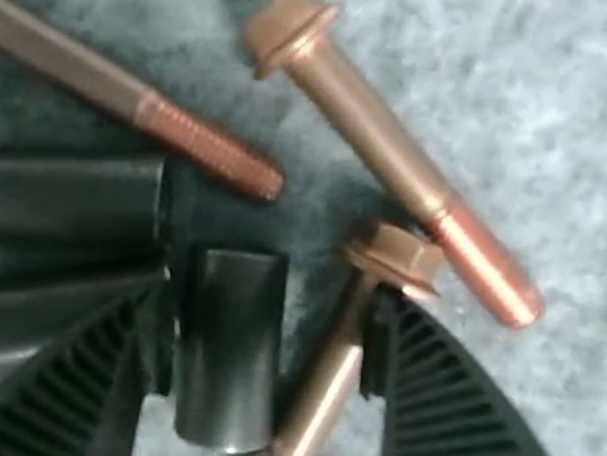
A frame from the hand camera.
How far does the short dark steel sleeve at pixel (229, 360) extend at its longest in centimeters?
3.4 centimetres.

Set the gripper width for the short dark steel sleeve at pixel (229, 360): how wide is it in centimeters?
1.9 centimetres.

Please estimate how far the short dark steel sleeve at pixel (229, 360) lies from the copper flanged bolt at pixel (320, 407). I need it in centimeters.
2.0 centimetres.

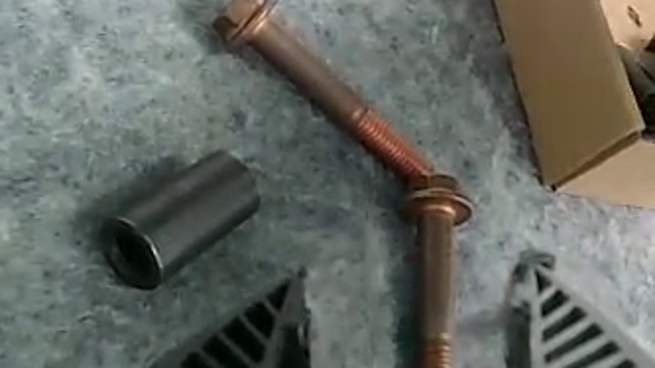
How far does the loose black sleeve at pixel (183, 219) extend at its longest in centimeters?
3.6 centimetres.

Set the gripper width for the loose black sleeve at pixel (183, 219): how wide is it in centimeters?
1.6 centimetres.

